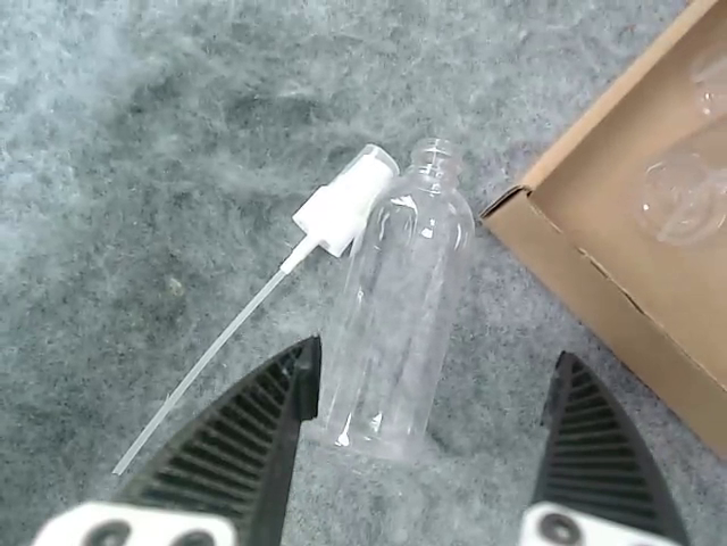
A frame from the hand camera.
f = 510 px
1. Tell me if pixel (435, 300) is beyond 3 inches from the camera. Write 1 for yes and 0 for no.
1
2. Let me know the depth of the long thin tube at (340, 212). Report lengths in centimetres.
about 19.6 centimetres
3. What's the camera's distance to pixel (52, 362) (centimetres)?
about 20.0 centimetres
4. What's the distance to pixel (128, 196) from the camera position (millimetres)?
about 207 millimetres
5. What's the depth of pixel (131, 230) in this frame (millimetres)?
about 206 millimetres
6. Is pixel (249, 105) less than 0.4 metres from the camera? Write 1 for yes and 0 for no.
1
